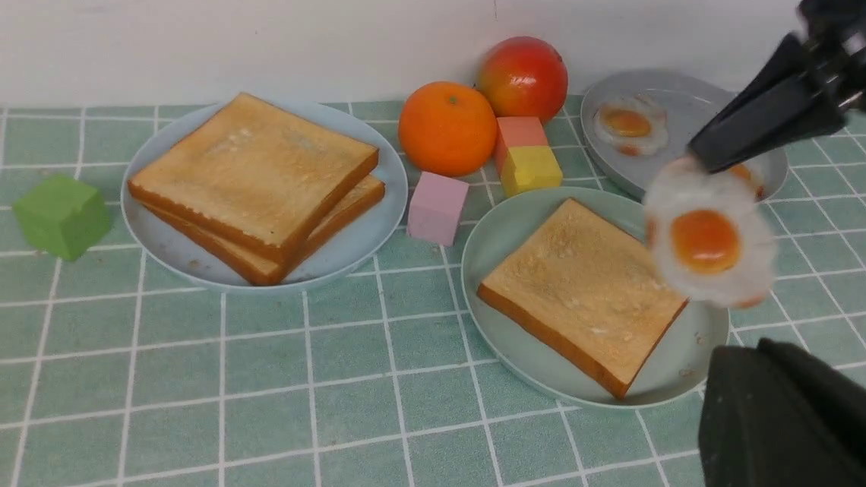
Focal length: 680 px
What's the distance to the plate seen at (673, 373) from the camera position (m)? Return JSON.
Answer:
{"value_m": 0.466}
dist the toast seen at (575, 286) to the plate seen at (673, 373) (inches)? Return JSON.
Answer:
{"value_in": 3.6}
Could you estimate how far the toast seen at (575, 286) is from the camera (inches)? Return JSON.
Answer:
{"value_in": 18.0}
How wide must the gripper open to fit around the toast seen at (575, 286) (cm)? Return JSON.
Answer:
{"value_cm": 10.8}
